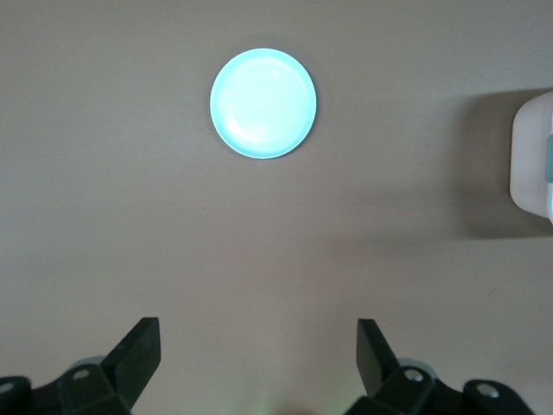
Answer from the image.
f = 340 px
[INFO] the light blue plate at <263, 98> real width: 18.4 centimeters
[INFO] depth reading for the light blue plate at <263, 98>: 58.9 centimeters
